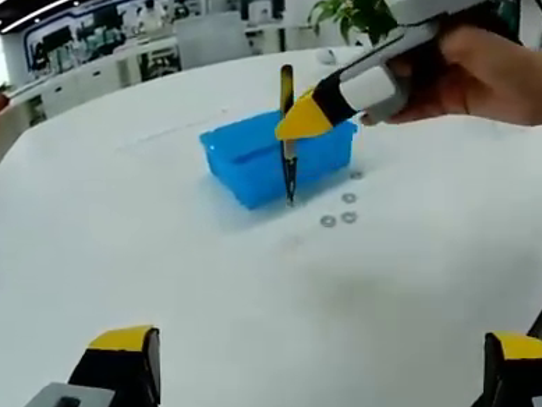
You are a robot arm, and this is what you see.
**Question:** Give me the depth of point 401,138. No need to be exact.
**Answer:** 42 cm

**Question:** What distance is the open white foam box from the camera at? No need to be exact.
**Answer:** I'd need a view that shows the open white foam box, and this one doesn't.

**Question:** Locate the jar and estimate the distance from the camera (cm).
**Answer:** I don't see any jar in this image.

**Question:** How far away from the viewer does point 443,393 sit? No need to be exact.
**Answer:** 14 cm

